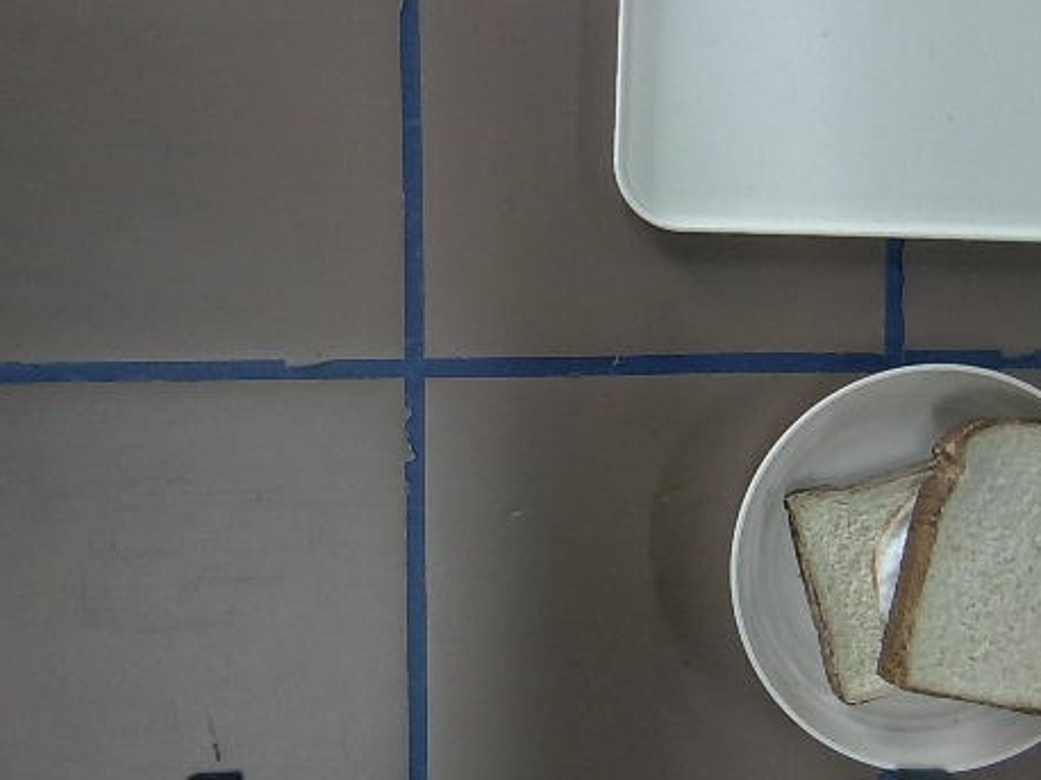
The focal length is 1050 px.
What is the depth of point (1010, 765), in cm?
53.7
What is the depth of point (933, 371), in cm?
50.0
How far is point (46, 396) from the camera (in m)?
0.524
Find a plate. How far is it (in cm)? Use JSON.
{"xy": [883, 426], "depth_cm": 52.2}
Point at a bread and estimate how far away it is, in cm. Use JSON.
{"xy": [1008, 546], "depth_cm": 48.3}
